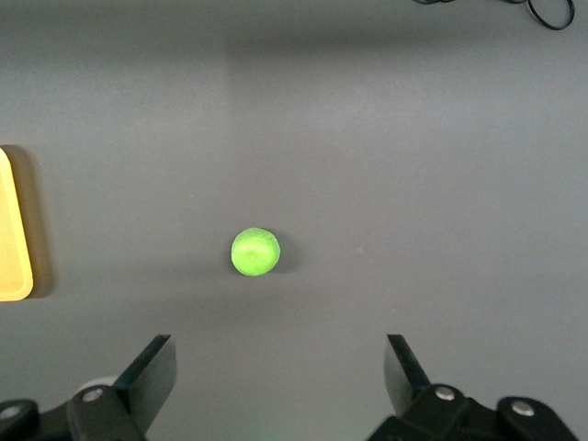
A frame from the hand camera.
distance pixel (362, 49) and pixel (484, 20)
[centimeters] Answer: Around 18.5 centimeters, point to point.
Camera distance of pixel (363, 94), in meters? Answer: I'd estimate 0.548 meters.
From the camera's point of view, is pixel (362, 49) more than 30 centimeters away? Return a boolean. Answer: true
